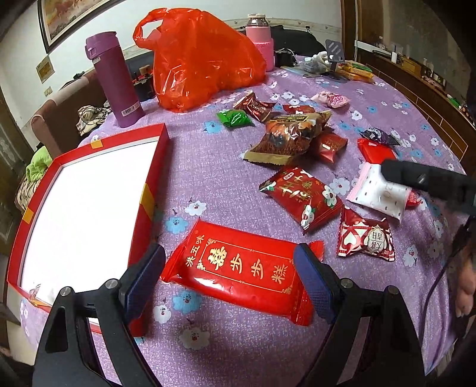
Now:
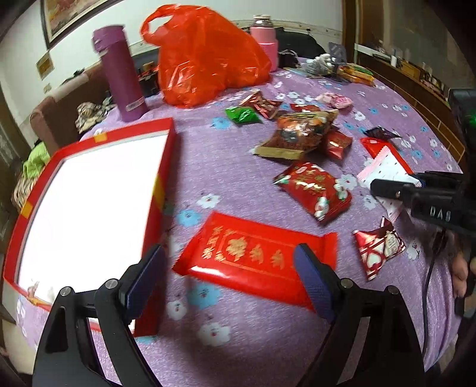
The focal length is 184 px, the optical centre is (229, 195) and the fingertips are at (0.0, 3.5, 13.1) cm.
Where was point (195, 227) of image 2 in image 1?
[182, 234]
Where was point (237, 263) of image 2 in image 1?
[218, 273]
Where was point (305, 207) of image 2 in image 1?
[292, 214]
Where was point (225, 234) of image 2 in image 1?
[207, 243]
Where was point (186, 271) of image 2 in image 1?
[169, 278]
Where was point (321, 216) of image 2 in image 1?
[305, 225]
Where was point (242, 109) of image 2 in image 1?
[233, 112]
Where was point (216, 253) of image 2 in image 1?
[198, 262]
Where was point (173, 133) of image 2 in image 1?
[165, 139]
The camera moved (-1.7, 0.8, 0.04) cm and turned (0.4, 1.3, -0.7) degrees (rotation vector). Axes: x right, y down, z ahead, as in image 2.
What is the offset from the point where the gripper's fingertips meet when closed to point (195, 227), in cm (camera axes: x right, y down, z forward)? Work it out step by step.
In image 1: (182, 234)
Lens distortion: too large to triangulate
Depth ≈ 15.8 cm
Right of the camera = (x - centre x) × depth / focal length = (195 - 229) × 15.8 / 184 = -2.9 cm
Down from the camera = (y - centre y) × depth / focal length = (227 - 195) × 15.8 / 184 = 2.7 cm
Offset = (right, down, depth) - fingertips = (-2.9, 2.7, 15.8) - (0.0, 3.5, 13.1) = (-2.9, -0.8, 2.7) cm
Would closing now pinch that exact spot? no
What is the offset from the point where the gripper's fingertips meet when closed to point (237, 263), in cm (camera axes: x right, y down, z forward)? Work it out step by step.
In image 1: (218, 273)
Lens distortion: too large to triangulate
Depth ≈ 12.0 cm
Right of the camera ≈ 0.6 cm
Down from the camera ≈ 4.7 cm
Offset = (right, down, depth) - fingertips = (0.6, 4.7, 12.0) - (0.0, 3.5, 13.1) = (0.6, 1.2, -1.1) cm
Would closing now pinch that exact spot? yes
